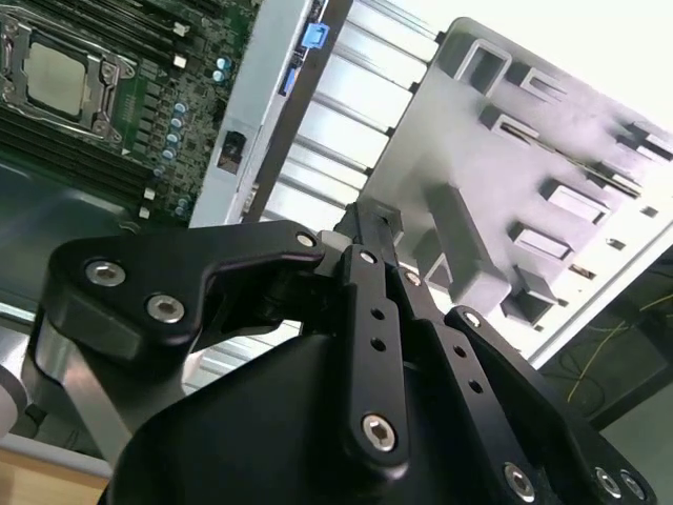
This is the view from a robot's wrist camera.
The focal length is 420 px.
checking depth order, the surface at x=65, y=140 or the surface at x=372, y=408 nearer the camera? The surface at x=65, y=140 and the surface at x=372, y=408 differ in depth, and the closer of them is the surface at x=372, y=408.
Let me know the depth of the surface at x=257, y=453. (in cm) Along the camera's viewing axis, the surface at x=257, y=453 is 6.1 cm out.
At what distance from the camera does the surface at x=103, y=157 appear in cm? By my estimate, the surface at x=103, y=157 is 35.0 cm from the camera.
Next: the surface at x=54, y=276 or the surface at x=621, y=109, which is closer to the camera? Of the surface at x=54, y=276 and the surface at x=621, y=109, the one in front from the camera's view is the surface at x=54, y=276.
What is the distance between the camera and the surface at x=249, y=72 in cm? Measured from the camera, the surface at x=249, y=72 is 17.0 cm away.
